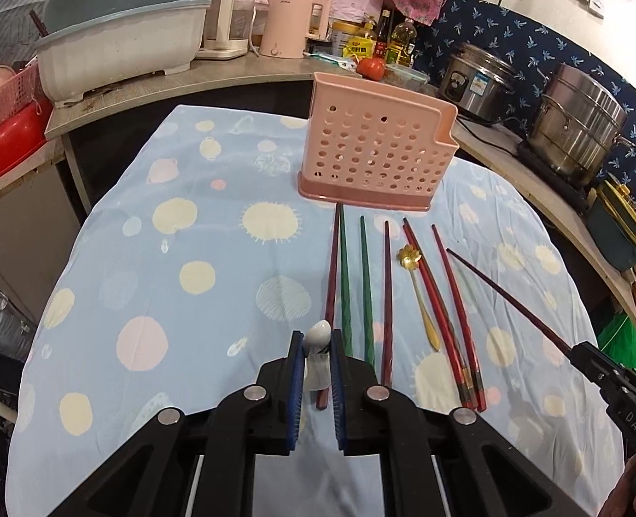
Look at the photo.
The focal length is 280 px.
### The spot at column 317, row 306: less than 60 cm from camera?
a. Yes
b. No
a

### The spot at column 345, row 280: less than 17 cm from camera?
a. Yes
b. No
b

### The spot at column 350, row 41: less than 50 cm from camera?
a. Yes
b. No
b

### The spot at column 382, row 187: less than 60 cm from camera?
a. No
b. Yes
b

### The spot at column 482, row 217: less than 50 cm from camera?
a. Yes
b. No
a

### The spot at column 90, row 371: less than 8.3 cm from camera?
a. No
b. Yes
a

